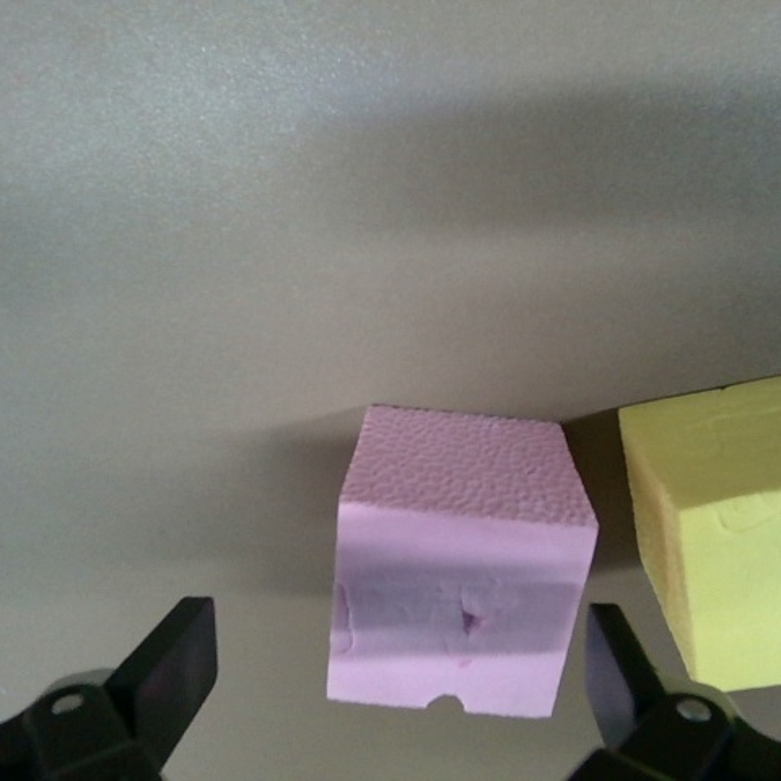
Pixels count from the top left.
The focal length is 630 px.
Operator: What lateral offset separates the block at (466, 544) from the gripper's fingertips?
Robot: 0.6in right.
